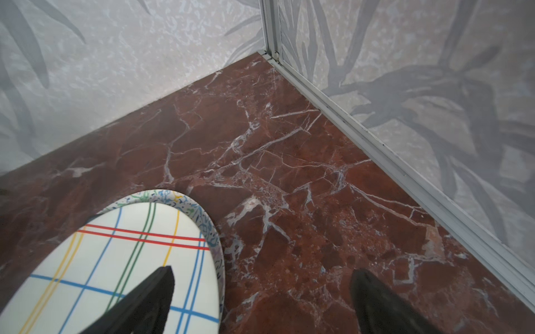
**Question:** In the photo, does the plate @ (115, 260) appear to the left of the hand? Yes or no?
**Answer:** Yes.

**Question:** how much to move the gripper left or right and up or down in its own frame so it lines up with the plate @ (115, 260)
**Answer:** 18.6 cm left and 11.0 cm down.

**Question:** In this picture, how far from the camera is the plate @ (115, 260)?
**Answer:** 23.2 cm.

